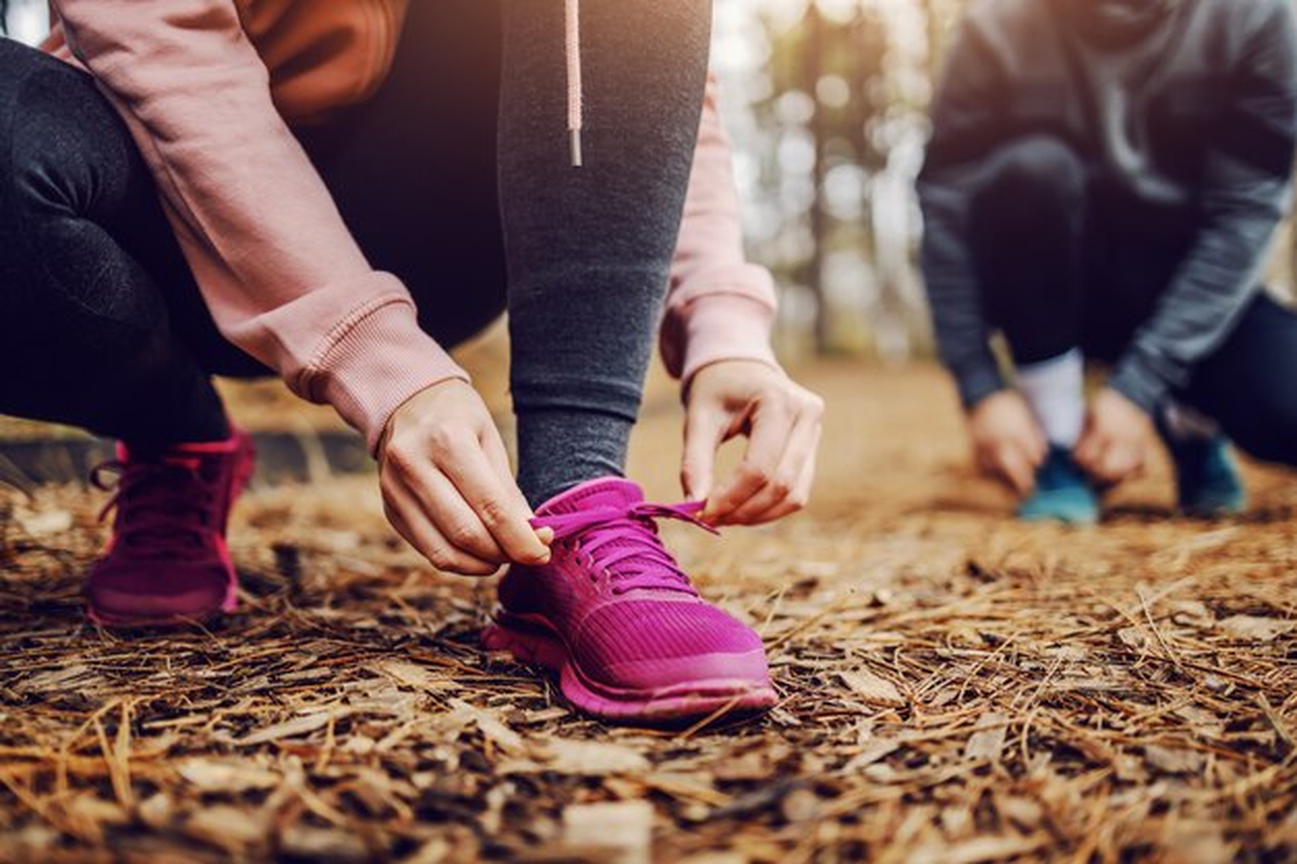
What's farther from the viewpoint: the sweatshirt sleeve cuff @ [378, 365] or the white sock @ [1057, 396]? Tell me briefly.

I'd go with the white sock.

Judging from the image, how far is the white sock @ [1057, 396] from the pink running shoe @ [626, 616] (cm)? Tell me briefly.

It's about 96.6cm.

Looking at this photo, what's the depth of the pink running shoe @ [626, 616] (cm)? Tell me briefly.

It's about 74.2cm away.

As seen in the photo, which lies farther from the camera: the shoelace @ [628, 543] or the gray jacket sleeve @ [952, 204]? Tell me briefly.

That's the gray jacket sleeve.

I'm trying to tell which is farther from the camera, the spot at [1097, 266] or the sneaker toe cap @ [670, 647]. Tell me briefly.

Farther: the spot at [1097, 266]

